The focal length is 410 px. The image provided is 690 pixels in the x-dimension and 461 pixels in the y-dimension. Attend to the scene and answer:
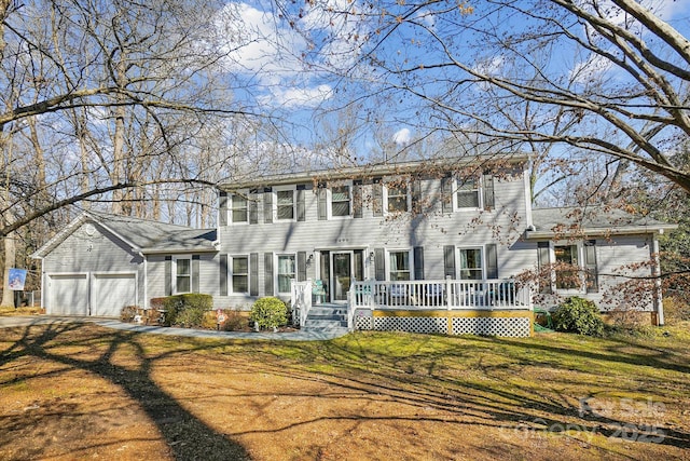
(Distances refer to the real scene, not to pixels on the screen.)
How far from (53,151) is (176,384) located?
4369 mm

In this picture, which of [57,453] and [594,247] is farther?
[594,247]

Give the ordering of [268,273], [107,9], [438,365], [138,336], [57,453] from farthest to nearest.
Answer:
[268,273] > [138,336] > [438,365] > [107,9] > [57,453]

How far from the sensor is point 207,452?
4094mm

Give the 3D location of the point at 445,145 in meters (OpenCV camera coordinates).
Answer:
(1.90, -1.60, 7.66)

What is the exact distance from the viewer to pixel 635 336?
37.1 ft

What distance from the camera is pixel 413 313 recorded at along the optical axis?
1222 centimetres

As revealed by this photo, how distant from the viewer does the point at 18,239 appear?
7.41 metres

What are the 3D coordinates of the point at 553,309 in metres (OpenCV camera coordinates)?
(6.47, 2.44, 12.61)

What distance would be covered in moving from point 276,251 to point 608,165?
10996 millimetres

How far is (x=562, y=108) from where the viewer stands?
5.28 metres

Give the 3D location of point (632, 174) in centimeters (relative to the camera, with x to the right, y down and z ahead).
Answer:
(521, -102, 737)

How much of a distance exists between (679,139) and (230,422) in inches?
314

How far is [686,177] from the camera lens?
3.83m

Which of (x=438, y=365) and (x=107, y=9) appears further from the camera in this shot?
(x=438, y=365)

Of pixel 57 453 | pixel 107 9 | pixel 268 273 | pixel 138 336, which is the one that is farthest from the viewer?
pixel 268 273

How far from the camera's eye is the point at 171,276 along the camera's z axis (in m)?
15.9

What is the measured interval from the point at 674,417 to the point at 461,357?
159 inches

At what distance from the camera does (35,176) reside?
7.11 metres

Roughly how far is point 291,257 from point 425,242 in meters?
4.79

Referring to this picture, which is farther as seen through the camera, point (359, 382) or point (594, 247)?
point (594, 247)

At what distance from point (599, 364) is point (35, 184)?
36.7 feet

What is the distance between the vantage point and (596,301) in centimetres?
1238
